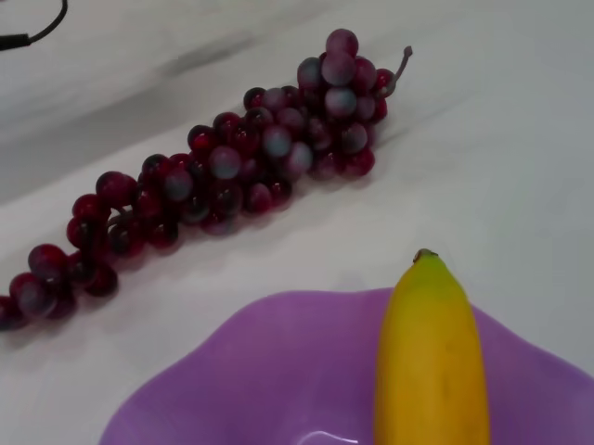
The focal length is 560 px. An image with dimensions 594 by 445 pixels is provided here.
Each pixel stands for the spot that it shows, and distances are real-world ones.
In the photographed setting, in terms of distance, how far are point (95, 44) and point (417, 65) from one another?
0.263 meters

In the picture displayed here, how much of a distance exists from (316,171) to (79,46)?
0.245 m

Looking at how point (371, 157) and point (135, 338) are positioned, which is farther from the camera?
point (371, 157)

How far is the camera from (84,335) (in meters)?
0.307

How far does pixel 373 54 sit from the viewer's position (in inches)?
17.98

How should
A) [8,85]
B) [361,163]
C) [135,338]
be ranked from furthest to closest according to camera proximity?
[8,85] → [361,163] → [135,338]

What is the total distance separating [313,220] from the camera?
355 mm

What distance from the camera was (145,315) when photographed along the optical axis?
12.34 inches

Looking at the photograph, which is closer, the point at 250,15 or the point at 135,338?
the point at 135,338

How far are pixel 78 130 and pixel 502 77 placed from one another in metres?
0.323

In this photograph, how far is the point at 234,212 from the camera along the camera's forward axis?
0.326m

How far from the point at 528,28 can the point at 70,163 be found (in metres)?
0.384

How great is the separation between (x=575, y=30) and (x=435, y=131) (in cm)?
17.7

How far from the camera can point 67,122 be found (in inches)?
16.01

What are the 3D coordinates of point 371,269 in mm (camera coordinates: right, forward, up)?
(40, 331, -27)

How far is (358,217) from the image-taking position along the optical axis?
1.168 feet

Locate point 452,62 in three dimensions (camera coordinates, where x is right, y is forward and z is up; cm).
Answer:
(12.1, 45.8, 13.1)

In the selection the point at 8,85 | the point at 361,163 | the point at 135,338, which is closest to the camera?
the point at 135,338

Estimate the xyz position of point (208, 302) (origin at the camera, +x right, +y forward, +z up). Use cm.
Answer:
(-5.4, 31.8, -4.5)

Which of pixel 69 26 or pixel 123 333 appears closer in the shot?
pixel 123 333

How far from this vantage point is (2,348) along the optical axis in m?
0.303

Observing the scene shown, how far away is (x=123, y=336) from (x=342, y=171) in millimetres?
166

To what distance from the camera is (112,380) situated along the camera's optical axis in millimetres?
291
